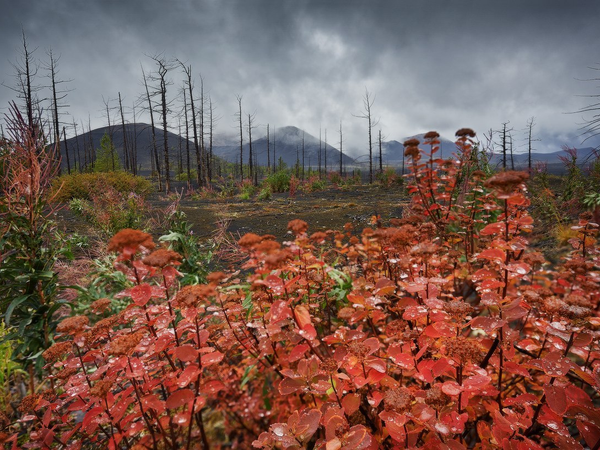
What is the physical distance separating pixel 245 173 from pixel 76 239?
34825 millimetres

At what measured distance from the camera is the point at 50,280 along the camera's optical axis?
166 centimetres

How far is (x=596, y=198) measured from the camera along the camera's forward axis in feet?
12.7

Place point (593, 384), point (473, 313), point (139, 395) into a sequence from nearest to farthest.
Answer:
point (593, 384) → point (139, 395) → point (473, 313)

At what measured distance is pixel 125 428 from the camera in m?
1.34

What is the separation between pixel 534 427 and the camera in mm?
1089

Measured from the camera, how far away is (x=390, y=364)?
4.28ft

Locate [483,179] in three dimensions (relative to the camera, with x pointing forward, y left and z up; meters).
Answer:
(2.79, -2.00, 0.50)

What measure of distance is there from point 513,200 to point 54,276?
103 inches

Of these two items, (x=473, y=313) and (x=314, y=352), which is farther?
(x=473, y=313)

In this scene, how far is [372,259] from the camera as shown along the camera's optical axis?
6.91 feet

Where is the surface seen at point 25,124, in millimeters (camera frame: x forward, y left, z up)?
(1773, 1931, 706)

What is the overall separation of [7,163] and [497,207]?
3439 millimetres

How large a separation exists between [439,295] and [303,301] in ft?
3.21

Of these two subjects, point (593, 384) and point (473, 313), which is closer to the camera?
point (593, 384)

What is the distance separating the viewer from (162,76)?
57.1ft

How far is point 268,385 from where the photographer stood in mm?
1564

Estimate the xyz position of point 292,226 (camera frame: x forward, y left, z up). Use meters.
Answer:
(1.27, 0.04, -0.01)

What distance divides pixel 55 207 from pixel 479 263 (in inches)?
135

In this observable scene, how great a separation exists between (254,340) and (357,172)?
26322 millimetres

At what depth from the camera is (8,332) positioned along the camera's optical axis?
2168mm

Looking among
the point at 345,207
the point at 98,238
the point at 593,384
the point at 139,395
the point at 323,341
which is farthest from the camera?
the point at 345,207

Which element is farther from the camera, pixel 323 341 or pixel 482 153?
pixel 482 153
